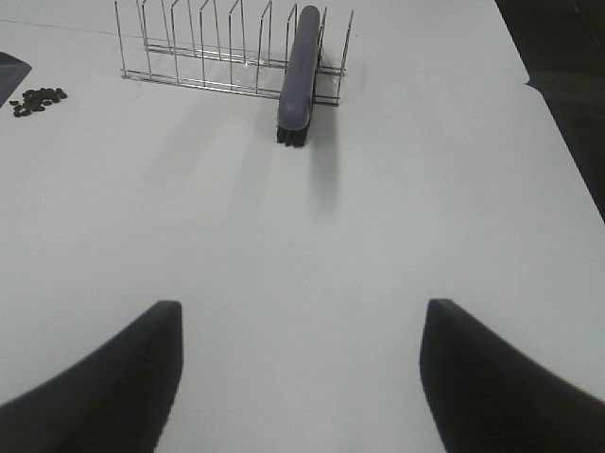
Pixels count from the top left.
sensor-to-point x=225, y=164 distance (cm): 54.2
point x=228, y=259 camera distance (cm): 45.0
depth of point x=308, y=412 (cm): 35.7
point x=12, y=328 z-depth (cm): 38.3
point x=129, y=258 observed depth (cm): 44.1
camera-nearest of point x=99, y=279 and point x=482, y=103: point x=99, y=279
